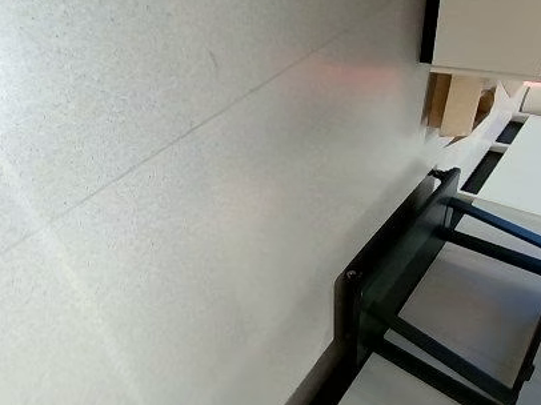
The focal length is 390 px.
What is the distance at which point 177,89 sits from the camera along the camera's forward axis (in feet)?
1.920

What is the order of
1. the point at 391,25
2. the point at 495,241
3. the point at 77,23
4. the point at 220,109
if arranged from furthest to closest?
1. the point at 495,241
2. the point at 391,25
3. the point at 220,109
4. the point at 77,23

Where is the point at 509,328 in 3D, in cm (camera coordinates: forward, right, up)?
(135.8, 70.0, -37.8)

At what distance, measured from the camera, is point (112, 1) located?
1.553 feet

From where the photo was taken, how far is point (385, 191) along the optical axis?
4.158 feet

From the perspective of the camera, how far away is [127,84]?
517mm

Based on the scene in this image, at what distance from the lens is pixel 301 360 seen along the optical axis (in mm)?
1141

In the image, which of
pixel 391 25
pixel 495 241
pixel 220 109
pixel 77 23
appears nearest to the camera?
pixel 77 23

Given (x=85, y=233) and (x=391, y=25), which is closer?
(x=85, y=233)

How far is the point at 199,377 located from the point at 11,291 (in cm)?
46.5

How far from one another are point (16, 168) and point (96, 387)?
38.5 cm

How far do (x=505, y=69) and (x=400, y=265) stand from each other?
60.0 cm

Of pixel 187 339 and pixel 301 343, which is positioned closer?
pixel 187 339

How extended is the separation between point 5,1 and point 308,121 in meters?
0.610

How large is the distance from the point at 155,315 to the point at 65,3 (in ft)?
1.626

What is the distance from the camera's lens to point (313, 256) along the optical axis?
3.431ft

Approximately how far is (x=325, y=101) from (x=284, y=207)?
0.802 feet

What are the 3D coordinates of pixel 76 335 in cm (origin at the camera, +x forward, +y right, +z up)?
(55.1, -28.7, -20.0)

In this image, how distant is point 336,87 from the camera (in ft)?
3.001

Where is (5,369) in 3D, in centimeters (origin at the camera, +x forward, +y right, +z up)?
(47.7, -35.2, -22.7)

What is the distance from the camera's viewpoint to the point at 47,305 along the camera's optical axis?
0.503 m

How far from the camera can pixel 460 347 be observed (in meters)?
1.327

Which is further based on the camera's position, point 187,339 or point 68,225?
point 187,339
